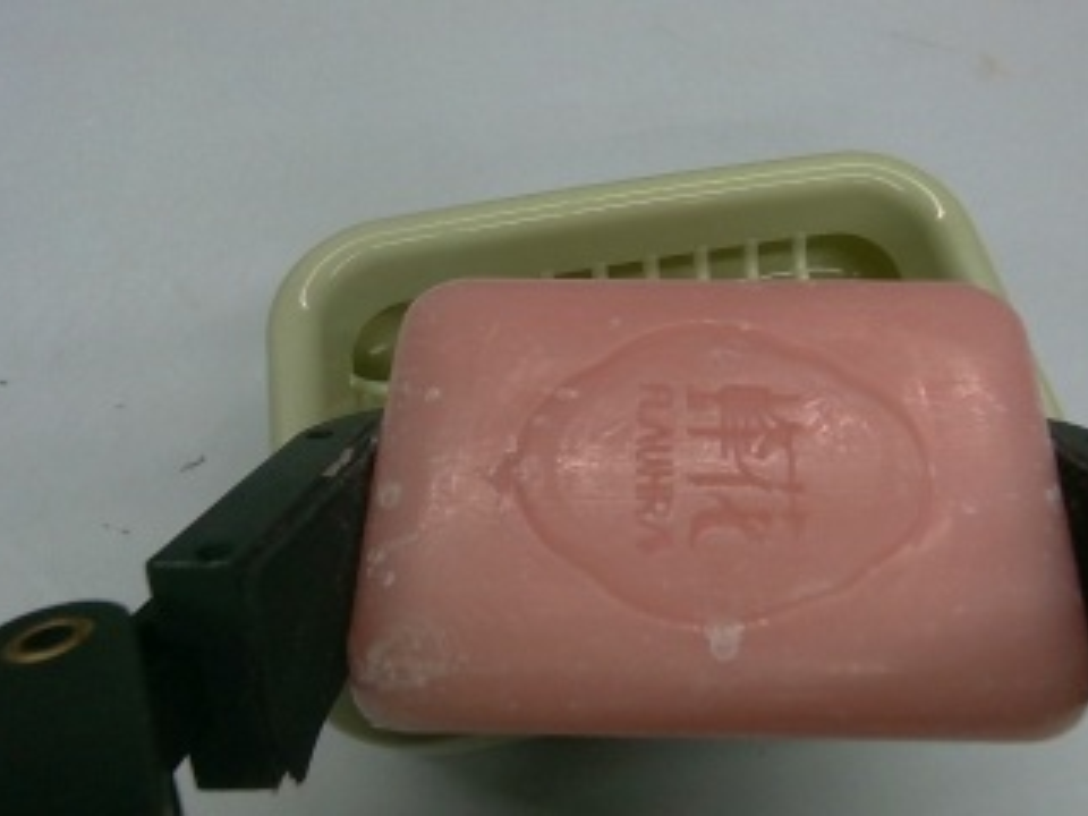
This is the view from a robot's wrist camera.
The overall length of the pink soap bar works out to 7 centimetres.
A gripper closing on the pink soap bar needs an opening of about 4 centimetres.
